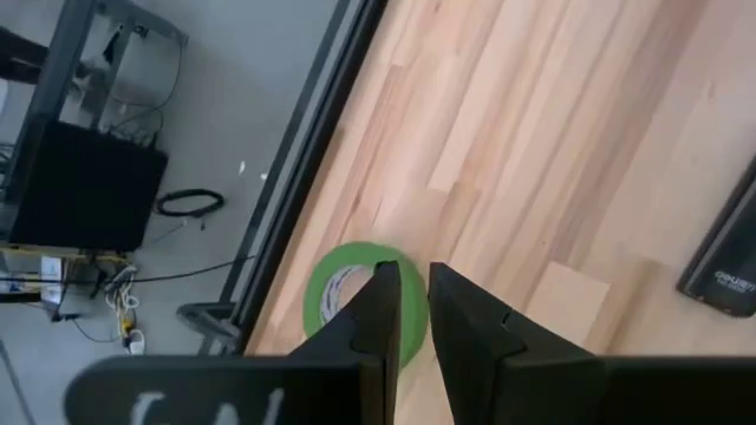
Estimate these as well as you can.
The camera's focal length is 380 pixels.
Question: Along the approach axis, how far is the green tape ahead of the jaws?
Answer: ~21.9 cm.

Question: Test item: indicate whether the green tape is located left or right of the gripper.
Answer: Left.

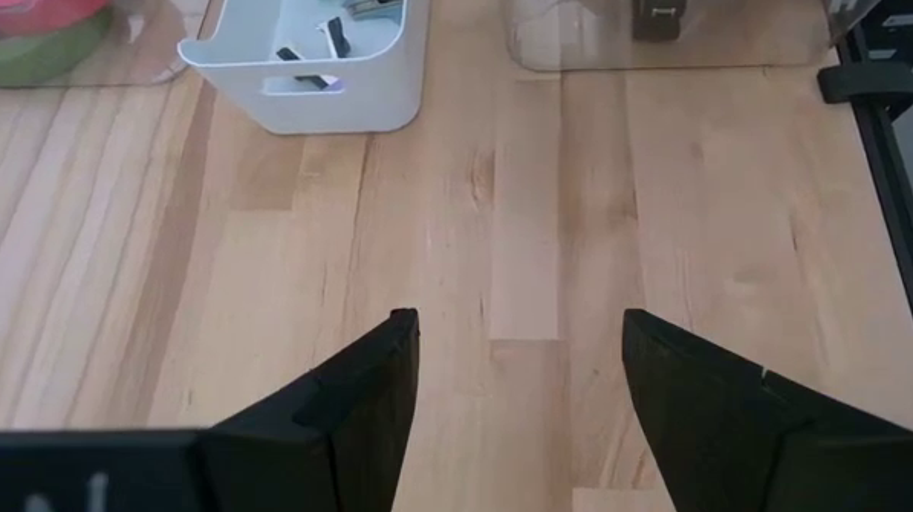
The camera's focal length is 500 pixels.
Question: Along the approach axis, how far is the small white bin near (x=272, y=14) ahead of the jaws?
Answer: ~32.6 cm.

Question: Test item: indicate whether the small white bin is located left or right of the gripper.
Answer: Left.

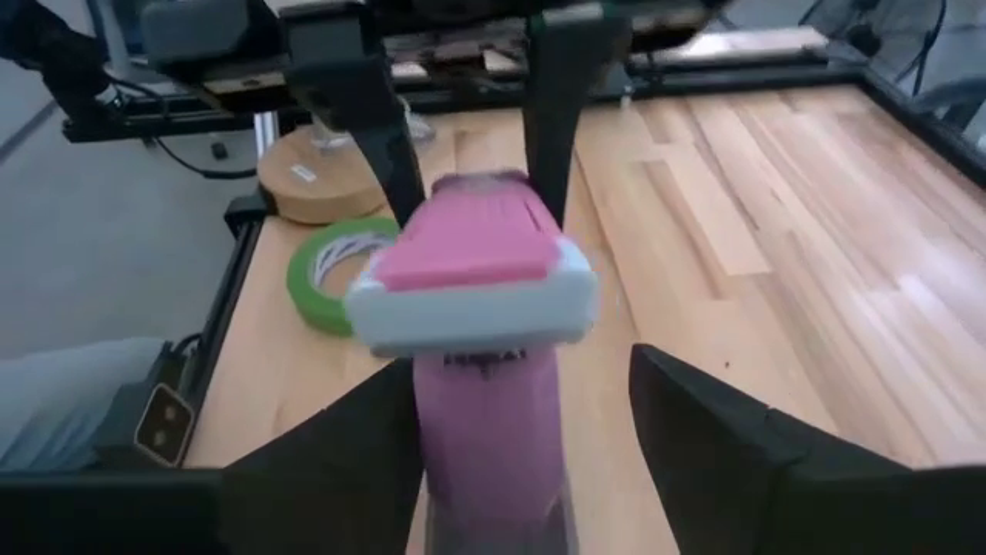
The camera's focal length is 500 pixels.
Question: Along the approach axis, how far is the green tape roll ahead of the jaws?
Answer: ~34.6 cm.

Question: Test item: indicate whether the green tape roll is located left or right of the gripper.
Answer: Left.

